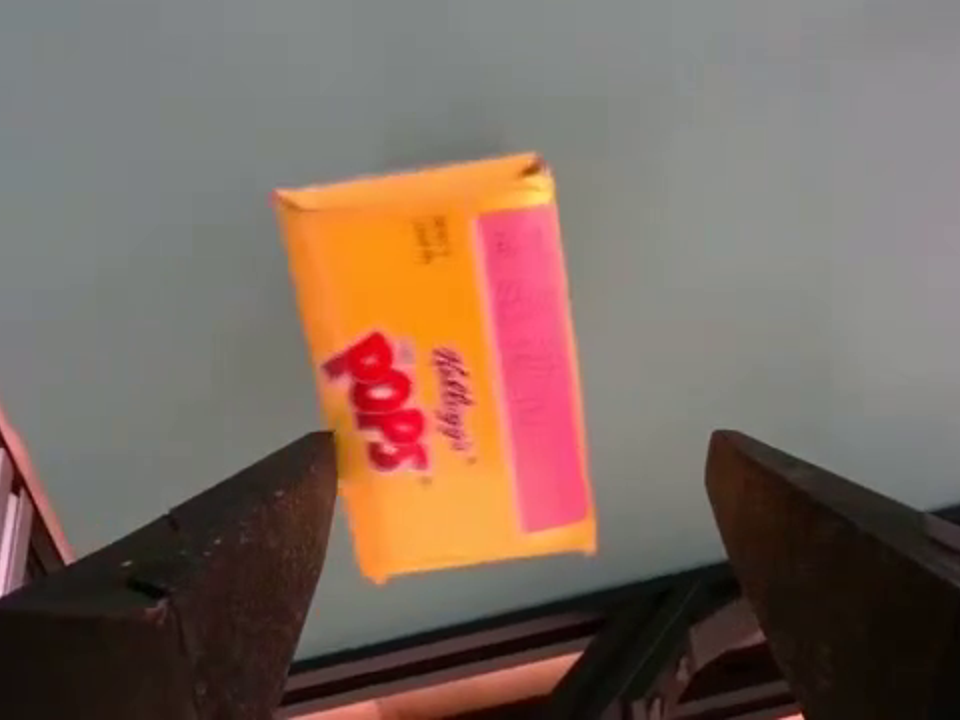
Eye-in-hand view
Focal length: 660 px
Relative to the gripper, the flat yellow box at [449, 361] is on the left.
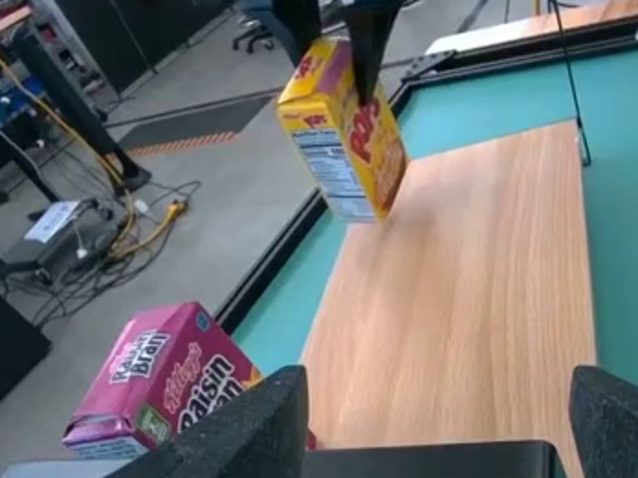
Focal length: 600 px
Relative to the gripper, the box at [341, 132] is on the left.
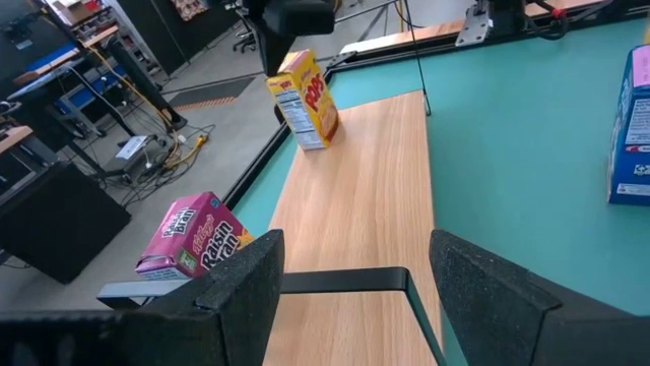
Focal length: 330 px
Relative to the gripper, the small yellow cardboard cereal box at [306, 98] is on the left.
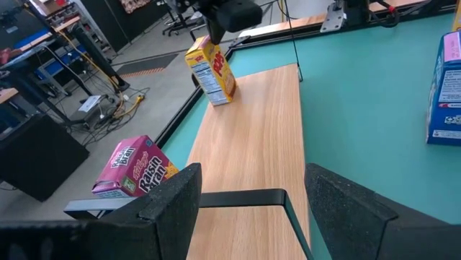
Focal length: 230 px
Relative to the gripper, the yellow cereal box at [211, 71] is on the left.
